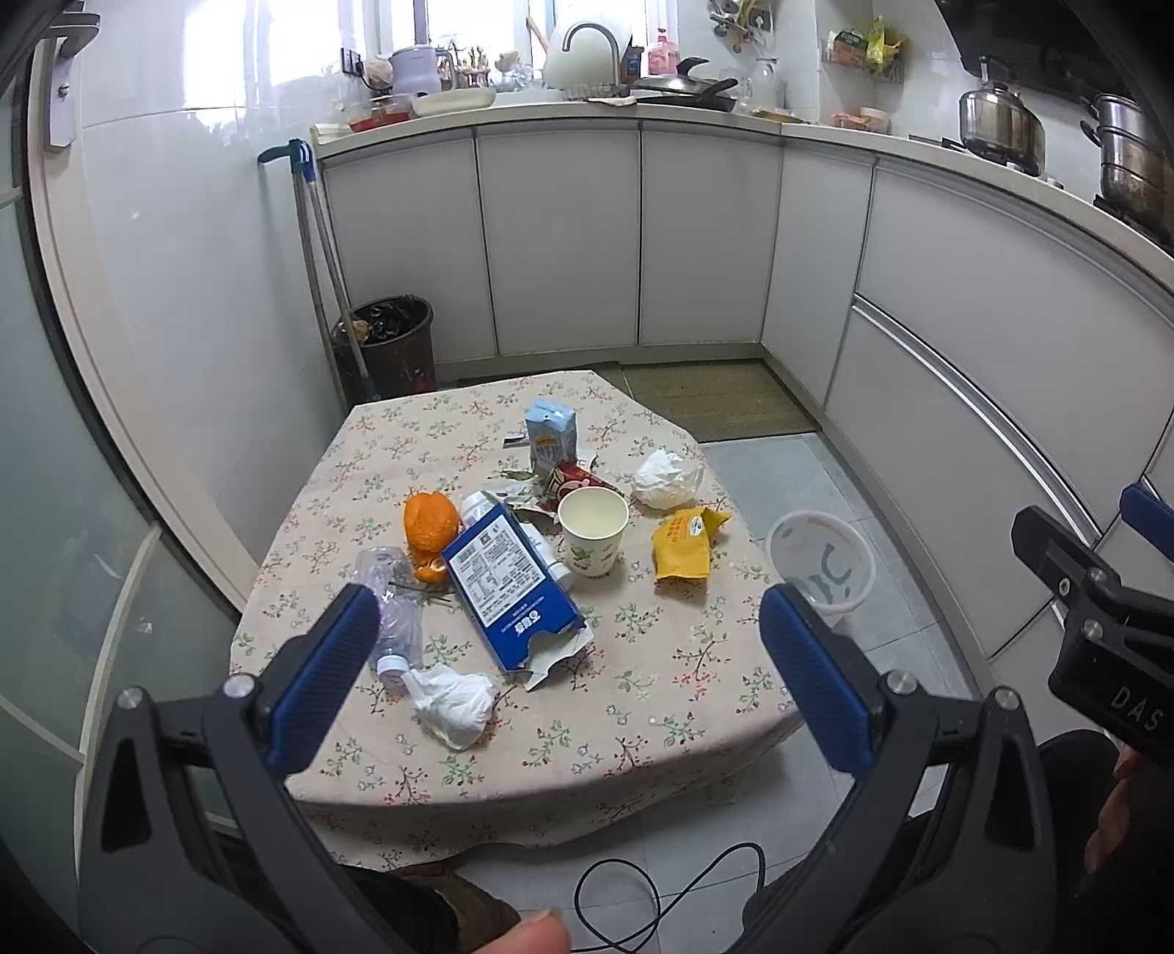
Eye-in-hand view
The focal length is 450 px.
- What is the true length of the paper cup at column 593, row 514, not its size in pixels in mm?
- 93 mm
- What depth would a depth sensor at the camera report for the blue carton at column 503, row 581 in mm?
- 427 mm
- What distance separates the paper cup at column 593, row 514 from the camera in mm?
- 463 mm
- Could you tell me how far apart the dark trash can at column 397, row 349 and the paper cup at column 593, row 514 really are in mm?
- 697 mm
